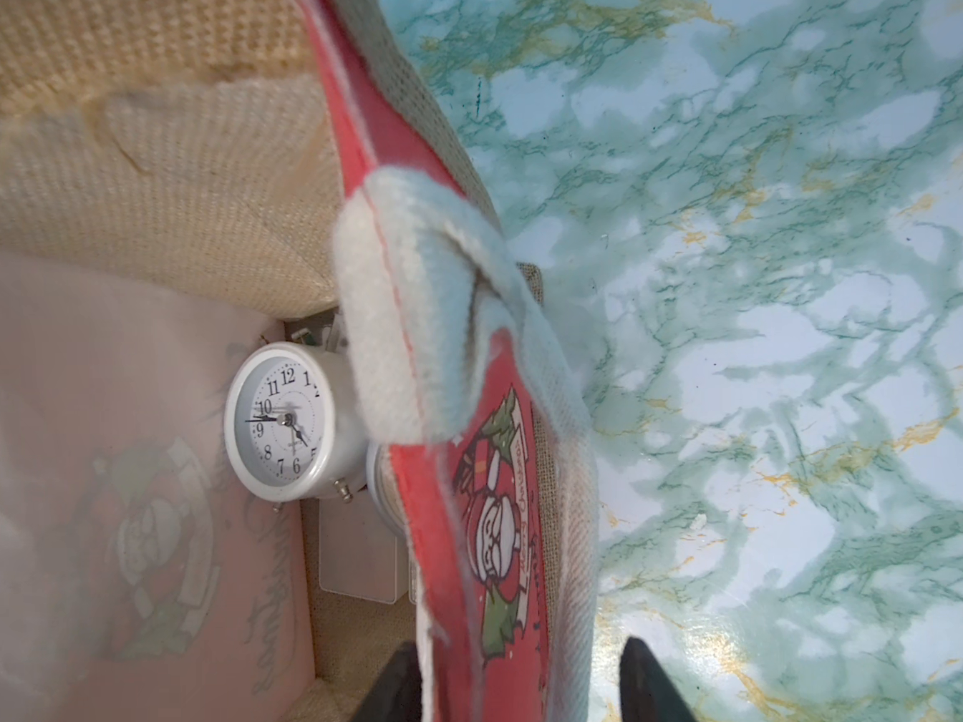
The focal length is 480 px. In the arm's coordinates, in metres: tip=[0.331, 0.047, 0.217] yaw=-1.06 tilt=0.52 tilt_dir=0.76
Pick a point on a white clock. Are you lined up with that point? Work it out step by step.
White clock: pixel (283, 428)
Where the gripper would land: (504, 670)
Offset right in the picture ≈ -0.143 m
Offset up in the picture ≈ 0.040 m
Picture right, in the arm's axes = (cos(yaw), sin(yaw)) = (cos(-1.06), sin(-1.06)) = (0.489, -0.872)
Picture up, in the arm's axes = (-sin(yaw), cos(yaw)) = (0.872, 0.489)
Move = offset right · picture right + offset up · picture up = -0.143 · (0.489, -0.872) + 0.040 · (0.872, 0.489) = (-0.035, 0.144) m
New position = tip + move = (0.331, 0.047) + (-0.035, 0.144) = (0.296, 0.191) m
Distance to move = √((-0.035)² + 0.144²) = 0.148 m
Lined up (within 0.02 m)? 0.148 ≥ 0.02, so no
